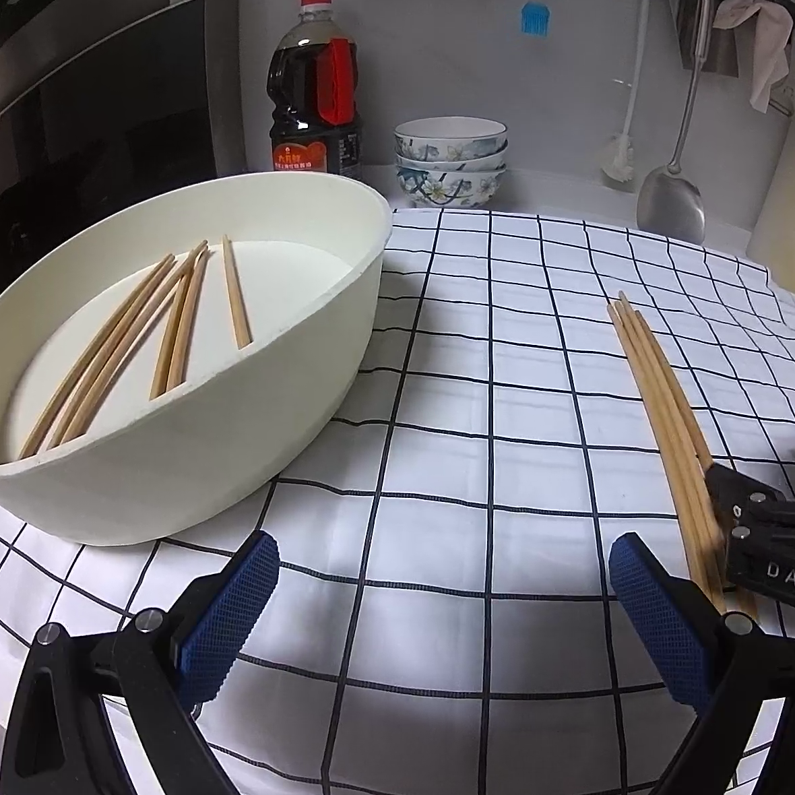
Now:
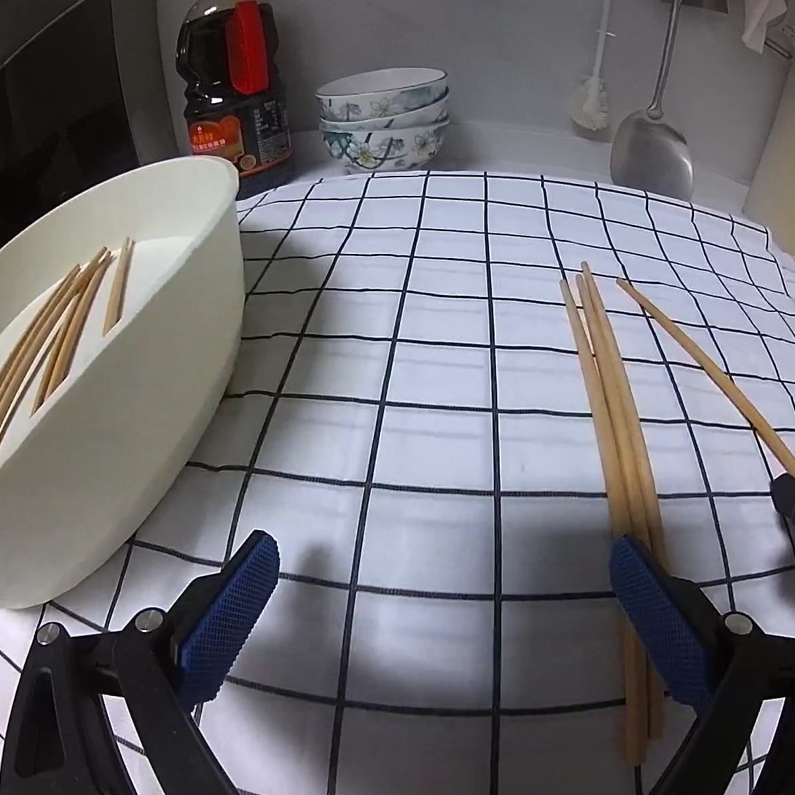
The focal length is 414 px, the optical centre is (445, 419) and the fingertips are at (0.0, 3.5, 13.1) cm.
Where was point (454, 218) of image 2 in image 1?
[517, 253]
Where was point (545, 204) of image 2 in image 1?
[588, 245]
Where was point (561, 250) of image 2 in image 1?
[604, 283]
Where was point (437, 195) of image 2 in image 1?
[501, 231]
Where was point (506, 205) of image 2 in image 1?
[557, 244]
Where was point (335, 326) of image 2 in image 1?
[439, 326]
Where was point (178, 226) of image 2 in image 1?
[298, 233]
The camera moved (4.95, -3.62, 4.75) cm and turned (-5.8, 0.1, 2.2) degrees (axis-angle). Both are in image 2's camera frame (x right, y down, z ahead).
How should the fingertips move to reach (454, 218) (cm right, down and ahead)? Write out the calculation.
Match in image 1: (517, 253)
Lens distortion: too large to triangulate
Depth by eye ~ 27.4 cm
Right of the camera ~ 0.7 cm
Down from the camera ~ -14.5 cm
Offset = (right, down, depth) - fingertips = (0.7, -14.5, 27.4) - (0.0, 3.5, 13.1) = (0.7, -18.0, 14.3) cm
Between the fingers? no
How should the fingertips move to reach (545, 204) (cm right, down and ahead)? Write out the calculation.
Match in image 1: (588, 245)
Lens distortion: too large to triangulate
Depth by eye ~ 28.5 cm
Right of the camera ~ 7.8 cm
Down from the camera ~ -16.7 cm
Offset = (right, down, depth) - fingertips = (7.8, -16.7, 28.5) - (0.0, 3.5, 13.1) = (7.8, -20.2, 15.4) cm
Between the fingers? no
